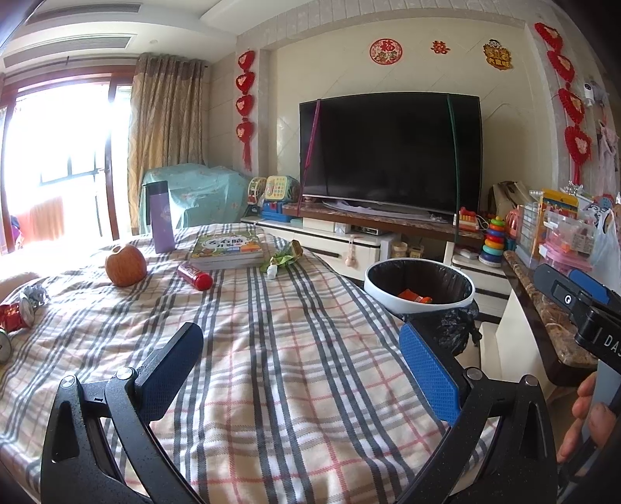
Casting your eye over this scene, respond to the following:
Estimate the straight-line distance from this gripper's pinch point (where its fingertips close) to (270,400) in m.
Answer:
0.118

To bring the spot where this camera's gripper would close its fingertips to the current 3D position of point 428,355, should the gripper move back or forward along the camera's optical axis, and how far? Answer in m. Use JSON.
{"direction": "back", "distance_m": 0.055}

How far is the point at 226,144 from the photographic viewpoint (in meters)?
2.380

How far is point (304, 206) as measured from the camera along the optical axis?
162.6 centimetres

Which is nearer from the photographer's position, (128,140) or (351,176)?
(351,176)

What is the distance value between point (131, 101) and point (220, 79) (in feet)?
3.587

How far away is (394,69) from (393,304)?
1686 mm

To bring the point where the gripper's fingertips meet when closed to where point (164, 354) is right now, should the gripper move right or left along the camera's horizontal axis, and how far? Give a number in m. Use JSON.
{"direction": "left", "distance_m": 0.050}

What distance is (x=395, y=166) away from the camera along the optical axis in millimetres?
1255

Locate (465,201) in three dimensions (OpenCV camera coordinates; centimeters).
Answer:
(89.9, -28.8, 104.0)

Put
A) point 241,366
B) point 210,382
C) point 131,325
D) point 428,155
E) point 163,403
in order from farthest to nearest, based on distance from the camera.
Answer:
point 428,155, point 131,325, point 241,366, point 210,382, point 163,403

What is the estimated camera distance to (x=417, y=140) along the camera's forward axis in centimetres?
111.0

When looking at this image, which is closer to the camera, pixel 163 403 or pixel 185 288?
pixel 163 403

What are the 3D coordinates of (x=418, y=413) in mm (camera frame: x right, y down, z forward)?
(110, 145, 164)

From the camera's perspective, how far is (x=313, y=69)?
5.026ft

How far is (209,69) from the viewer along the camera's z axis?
7.177 feet

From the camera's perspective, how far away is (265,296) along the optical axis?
37.2cm

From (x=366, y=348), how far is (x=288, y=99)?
210.2 cm

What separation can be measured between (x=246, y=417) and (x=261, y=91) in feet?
7.640

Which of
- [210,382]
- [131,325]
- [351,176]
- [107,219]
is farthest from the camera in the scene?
[107,219]

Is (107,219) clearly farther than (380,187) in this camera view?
Yes

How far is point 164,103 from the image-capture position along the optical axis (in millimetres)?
1902

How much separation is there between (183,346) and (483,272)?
1252mm

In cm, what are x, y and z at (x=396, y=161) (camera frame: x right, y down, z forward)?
(56.5, -54.9, 123.9)

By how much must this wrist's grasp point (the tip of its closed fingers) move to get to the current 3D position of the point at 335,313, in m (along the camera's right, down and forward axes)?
(0.053, 0.049, 0.204)

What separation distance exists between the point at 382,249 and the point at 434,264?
85.3 cm

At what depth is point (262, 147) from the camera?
2.001 meters
